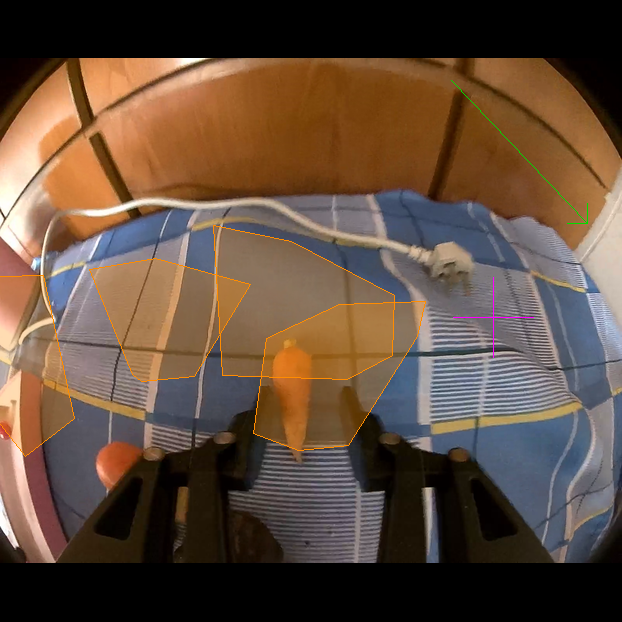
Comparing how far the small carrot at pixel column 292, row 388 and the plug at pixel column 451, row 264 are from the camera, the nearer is the small carrot.
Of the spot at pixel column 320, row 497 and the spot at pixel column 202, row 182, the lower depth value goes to the spot at pixel column 320, row 497.
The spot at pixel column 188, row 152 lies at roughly 18 centimeters from the camera.
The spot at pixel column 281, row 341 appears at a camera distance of 14 centimeters.
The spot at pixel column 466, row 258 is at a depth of 15 centimeters.
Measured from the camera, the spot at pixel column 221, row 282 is 16 centimeters away.
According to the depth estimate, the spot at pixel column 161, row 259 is 18 centimeters from the camera.
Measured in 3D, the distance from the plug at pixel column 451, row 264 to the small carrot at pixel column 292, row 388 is 14 centimeters.
